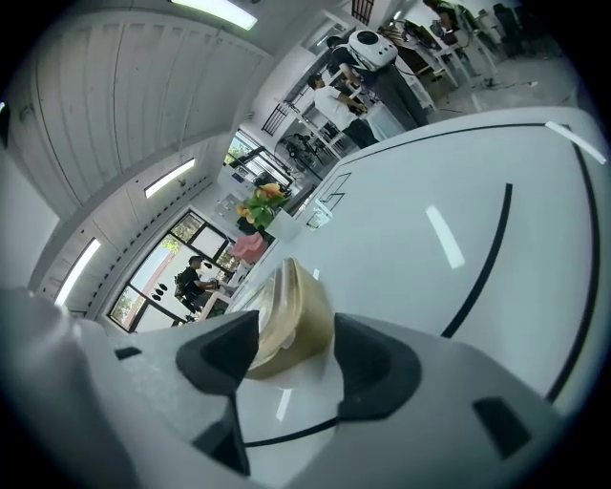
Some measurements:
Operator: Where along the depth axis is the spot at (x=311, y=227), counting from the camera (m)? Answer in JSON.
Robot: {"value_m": 0.29}
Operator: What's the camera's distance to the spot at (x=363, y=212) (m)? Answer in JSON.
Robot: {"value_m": 0.18}
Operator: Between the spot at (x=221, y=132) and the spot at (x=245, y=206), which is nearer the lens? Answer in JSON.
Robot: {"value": "spot at (x=245, y=206)"}
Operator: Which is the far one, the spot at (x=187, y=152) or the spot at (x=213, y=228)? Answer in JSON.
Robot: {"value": "spot at (x=213, y=228)"}
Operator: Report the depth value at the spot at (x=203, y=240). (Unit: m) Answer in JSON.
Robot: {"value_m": 3.47}
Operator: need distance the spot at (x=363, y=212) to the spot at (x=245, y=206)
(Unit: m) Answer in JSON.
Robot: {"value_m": 0.23}
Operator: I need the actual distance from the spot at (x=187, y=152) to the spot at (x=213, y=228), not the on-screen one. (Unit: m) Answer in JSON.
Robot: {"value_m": 2.08}
